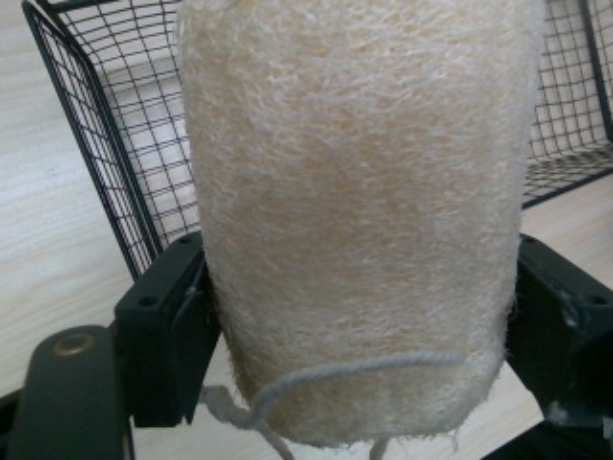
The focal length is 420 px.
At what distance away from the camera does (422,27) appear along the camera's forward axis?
4.9cm

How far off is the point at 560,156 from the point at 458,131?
1.085 ft

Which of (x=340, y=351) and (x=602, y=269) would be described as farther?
(x=602, y=269)

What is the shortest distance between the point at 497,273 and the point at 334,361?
0.03 meters

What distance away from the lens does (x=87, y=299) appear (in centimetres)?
23.7

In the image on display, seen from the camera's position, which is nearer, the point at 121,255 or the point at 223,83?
the point at 223,83

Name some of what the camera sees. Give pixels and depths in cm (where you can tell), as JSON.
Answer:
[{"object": "loofah", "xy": [351, 209], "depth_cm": 5.6}, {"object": "thin grey string", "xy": [357, 368]}]

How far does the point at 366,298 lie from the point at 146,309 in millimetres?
34

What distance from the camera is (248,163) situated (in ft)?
0.18

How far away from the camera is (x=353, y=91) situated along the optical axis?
0.166ft

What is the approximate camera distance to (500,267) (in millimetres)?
66

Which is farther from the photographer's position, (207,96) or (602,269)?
(602,269)

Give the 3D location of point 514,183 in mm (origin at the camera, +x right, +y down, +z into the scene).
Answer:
(31, -7, 61)

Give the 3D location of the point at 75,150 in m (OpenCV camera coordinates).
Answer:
(-0.130, -0.045, 0.233)

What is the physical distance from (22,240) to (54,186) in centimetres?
3.4

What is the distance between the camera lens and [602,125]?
0.34 meters

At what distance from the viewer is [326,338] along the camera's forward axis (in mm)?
64

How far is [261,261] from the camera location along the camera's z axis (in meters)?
0.06
